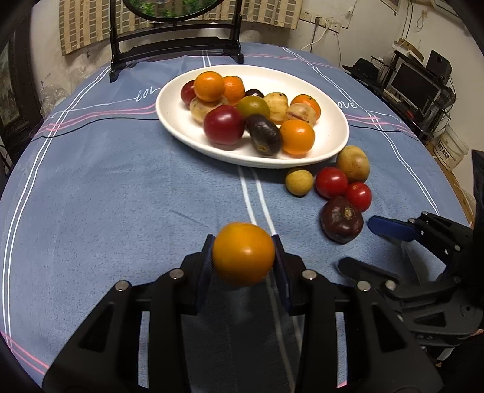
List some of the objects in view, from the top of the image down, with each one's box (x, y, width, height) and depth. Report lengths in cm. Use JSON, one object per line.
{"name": "white oval plate", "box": [156, 65, 193, 103], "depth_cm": 22.0}
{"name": "red cherry tomato", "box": [181, 80, 15, 28], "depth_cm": 20.5}
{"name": "green olive fruit", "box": [235, 96, 35, 22], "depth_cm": 18.8}
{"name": "red cherry tomato", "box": [315, 167, 33, 32], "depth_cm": 15.7}
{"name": "red cherry tomato", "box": [345, 182, 27, 30], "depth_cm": 14.7}

